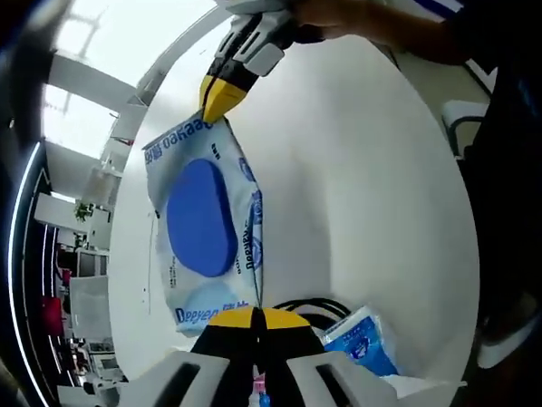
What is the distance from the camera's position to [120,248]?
0.569 m

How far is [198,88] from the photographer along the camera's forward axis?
0.526 m

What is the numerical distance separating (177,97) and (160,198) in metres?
0.672

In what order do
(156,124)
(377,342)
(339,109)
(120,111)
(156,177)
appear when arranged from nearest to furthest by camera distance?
(377,342) → (156,177) → (339,109) → (156,124) → (120,111)

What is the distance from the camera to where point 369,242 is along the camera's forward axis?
16.3 cm

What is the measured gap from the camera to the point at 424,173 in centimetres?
14.6

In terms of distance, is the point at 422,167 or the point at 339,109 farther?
the point at 339,109

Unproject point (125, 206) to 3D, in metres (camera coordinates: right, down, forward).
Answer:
(-0.612, -0.001, 0.642)

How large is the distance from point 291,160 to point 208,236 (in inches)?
5.44

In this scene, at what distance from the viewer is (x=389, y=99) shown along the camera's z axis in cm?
18.4

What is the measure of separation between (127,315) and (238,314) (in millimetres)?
675

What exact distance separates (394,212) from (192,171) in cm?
20.4

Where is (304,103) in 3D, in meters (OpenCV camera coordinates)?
(0.051, -0.147, 0.253)

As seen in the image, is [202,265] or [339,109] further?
[339,109]

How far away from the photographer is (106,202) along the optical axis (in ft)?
6.296

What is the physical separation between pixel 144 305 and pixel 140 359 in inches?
9.57

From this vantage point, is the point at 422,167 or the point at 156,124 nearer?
the point at 422,167

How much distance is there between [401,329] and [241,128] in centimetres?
35.8

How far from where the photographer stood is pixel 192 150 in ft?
0.605

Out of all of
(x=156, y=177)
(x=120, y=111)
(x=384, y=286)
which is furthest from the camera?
(x=120, y=111)

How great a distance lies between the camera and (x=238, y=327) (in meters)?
0.075

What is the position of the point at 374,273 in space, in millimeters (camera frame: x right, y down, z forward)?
(98, 63, 151)

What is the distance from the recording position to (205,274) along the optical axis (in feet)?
0.515
